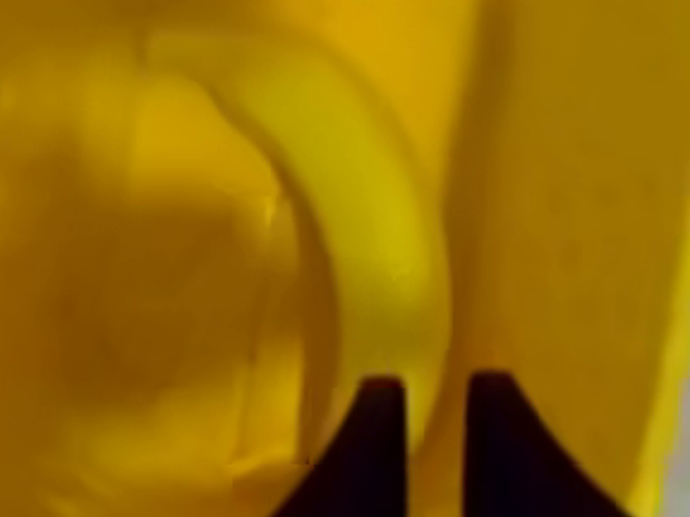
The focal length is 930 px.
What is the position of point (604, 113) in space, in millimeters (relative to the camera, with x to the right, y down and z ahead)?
(63, -36, 219)

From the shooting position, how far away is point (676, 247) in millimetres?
182

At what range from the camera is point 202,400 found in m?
0.285

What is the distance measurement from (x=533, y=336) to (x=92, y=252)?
13.5cm

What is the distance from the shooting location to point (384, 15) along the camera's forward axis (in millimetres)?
278

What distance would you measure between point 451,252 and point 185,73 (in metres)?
0.099

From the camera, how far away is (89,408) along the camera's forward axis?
27.5 cm

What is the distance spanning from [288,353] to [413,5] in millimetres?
113

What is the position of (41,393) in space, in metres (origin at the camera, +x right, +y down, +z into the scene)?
(-0.090, 0.040, 0.263)

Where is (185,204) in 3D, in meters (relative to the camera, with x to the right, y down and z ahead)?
(-0.049, -0.016, 0.284)

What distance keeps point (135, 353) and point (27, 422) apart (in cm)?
4.5

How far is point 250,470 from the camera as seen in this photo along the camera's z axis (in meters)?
0.282

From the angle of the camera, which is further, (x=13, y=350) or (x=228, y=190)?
(x=228, y=190)

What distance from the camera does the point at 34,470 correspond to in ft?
0.789

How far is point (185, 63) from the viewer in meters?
0.282

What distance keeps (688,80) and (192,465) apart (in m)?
0.185

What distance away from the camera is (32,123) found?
0.839 feet

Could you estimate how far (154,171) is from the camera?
283 mm

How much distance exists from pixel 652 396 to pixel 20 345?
0.574 ft
